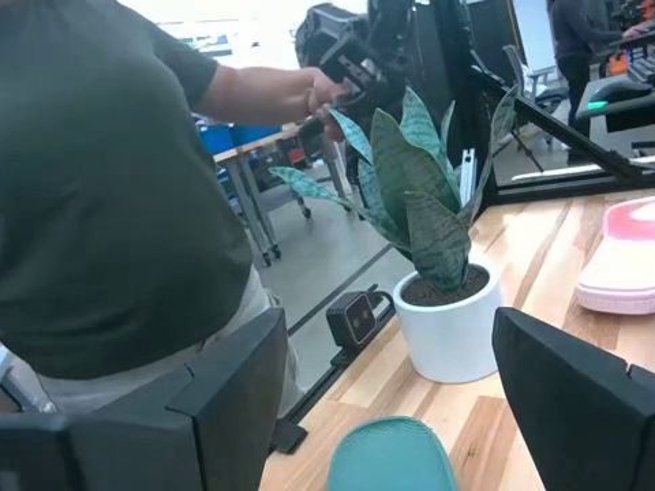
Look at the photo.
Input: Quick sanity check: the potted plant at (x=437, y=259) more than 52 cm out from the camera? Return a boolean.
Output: False
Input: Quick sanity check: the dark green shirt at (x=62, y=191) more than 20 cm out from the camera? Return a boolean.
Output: True
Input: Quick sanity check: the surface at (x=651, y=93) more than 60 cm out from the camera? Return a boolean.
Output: True
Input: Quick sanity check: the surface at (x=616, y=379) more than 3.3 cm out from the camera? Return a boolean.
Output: True
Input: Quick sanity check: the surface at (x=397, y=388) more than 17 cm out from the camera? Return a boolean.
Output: True
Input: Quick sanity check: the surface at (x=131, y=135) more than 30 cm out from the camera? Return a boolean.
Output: True
